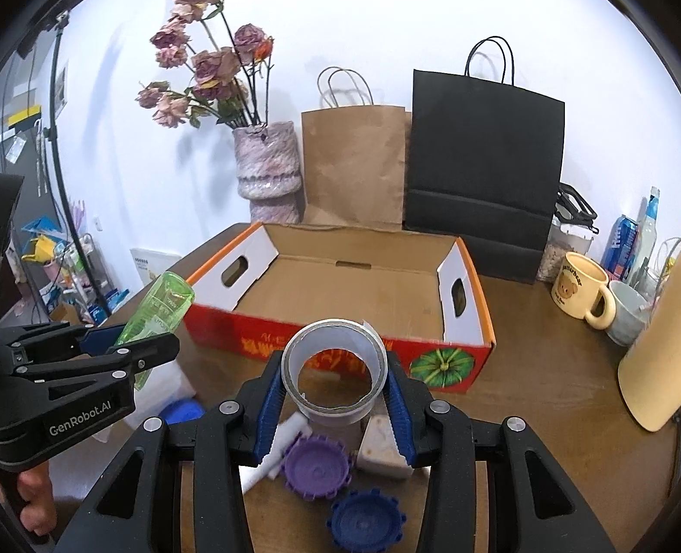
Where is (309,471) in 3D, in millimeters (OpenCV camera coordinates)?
(-22, 143, 156)

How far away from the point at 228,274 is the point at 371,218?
0.265 m

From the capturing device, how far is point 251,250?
1.292ft

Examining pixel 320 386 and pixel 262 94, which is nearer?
pixel 320 386

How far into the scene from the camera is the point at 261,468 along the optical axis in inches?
5.93

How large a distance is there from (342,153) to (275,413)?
45.3 cm

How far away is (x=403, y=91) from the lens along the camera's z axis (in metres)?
0.395

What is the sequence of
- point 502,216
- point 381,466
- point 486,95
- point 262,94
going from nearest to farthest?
point 381,466
point 486,95
point 502,216
point 262,94

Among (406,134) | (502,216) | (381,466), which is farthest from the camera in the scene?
(406,134)

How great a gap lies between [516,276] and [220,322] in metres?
0.449

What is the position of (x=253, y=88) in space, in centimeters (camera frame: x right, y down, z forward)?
(-14.1, -31.4, 34.3)

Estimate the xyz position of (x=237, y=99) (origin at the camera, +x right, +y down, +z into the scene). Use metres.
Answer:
(-0.175, -0.308, 0.361)

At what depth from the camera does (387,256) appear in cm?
41.0

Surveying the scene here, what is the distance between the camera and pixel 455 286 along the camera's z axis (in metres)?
0.316

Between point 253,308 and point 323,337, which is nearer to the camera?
point 323,337

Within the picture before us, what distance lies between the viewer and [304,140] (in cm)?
47.2

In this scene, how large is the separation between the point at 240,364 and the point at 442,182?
0.373m

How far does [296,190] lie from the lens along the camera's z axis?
496 millimetres

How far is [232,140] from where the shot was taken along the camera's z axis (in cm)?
55.6

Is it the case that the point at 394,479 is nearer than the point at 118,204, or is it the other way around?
the point at 394,479

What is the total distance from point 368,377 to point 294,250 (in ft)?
0.891

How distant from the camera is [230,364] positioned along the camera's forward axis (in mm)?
262

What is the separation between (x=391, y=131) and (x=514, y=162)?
0.682 ft
